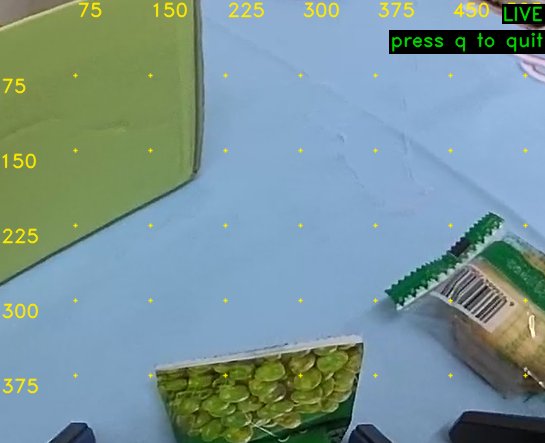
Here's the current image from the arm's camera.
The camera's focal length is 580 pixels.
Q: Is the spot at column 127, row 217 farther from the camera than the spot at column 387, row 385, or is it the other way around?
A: spot at column 127, row 217
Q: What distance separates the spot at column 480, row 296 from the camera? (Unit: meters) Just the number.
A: 0.179
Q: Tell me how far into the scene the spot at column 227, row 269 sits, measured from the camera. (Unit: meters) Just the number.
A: 0.204
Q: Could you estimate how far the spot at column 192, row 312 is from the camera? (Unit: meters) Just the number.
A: 0.190
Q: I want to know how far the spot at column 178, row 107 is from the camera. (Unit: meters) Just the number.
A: 0.206
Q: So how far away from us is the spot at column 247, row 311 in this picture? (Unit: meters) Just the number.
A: 0.191
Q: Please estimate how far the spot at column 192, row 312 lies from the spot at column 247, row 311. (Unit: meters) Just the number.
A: 0.018
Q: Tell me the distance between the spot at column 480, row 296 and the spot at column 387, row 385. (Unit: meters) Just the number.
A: 0.042
